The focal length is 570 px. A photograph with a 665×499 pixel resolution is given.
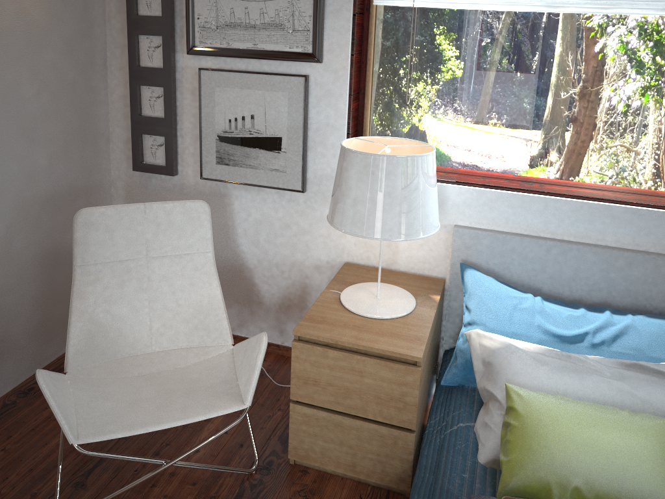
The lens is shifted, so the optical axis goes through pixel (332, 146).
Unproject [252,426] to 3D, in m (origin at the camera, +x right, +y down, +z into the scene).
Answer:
(-0.30, 1.06, 2.15)

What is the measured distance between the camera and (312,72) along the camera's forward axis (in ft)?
7.71

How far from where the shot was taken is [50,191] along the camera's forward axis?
2395 millimetres

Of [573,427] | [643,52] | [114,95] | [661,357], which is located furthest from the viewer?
[114,95]

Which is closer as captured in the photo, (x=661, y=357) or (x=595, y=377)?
(x=595, y=377)

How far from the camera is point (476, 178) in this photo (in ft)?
7.63

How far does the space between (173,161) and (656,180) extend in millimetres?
2007

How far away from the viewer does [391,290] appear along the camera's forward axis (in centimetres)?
216

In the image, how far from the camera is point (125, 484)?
186 cm

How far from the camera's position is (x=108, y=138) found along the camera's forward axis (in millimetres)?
2709

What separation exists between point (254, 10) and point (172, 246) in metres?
1.01

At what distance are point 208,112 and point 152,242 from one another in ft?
2.03

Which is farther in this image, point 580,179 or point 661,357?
point 580,179

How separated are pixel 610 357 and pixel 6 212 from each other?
2.24 m

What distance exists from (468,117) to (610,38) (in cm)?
60

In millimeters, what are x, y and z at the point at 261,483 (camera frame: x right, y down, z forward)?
(-237, 1121, 1886)

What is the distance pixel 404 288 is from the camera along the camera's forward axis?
7.24ft

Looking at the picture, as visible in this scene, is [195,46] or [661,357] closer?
[661,357]

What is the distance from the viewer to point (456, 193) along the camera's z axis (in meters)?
2.25

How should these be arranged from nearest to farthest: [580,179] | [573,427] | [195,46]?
[573,427] < [580,179] < [195,46]

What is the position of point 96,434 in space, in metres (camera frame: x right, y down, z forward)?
(-0.67, 0.82, 1.62)

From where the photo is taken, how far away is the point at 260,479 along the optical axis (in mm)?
1902

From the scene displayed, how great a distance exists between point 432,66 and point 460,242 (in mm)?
722
